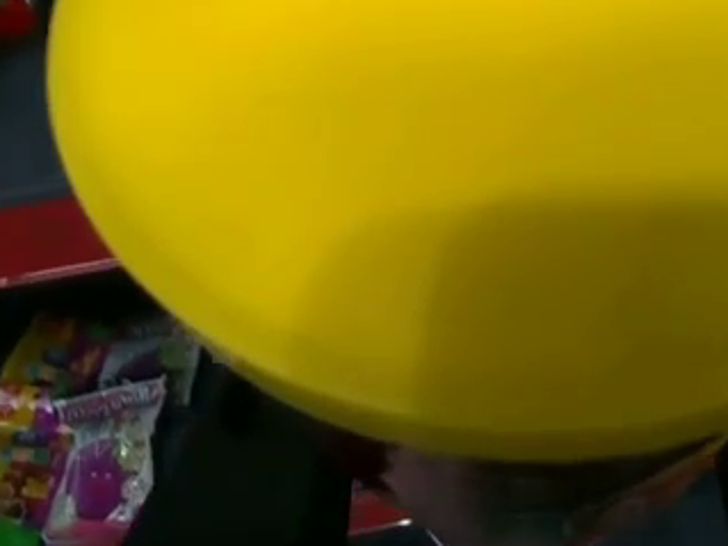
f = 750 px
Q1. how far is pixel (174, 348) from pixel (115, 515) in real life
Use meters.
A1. 0.176 meters.

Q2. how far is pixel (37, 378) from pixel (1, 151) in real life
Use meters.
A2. 0.468 meters.

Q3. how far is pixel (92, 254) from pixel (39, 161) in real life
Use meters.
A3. 0.061 meters.

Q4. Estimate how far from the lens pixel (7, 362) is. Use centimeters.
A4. 85.9 centimeters.

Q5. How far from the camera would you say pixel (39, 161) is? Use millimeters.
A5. 409 millimeters.

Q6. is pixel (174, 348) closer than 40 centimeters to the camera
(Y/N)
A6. N.

